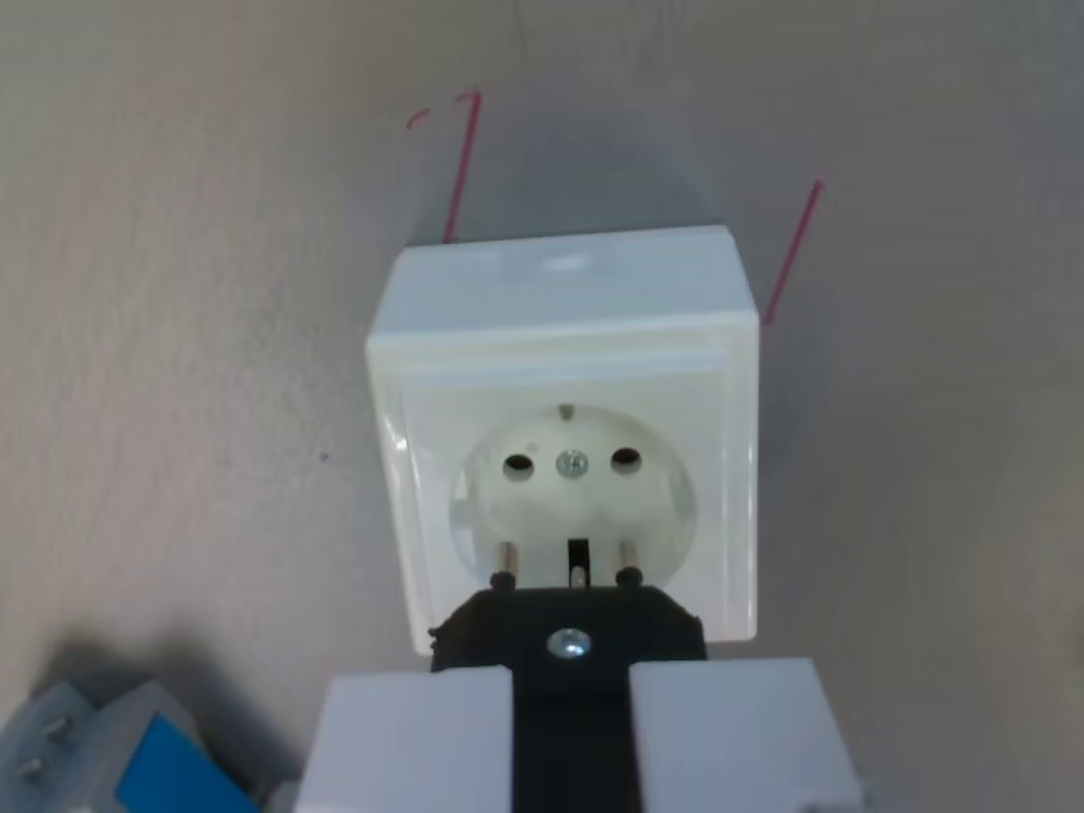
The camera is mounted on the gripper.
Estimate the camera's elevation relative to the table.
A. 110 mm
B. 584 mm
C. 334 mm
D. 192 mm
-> D
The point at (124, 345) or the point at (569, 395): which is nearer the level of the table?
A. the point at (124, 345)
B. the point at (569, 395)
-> A
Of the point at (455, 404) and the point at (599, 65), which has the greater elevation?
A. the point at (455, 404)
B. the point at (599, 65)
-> A
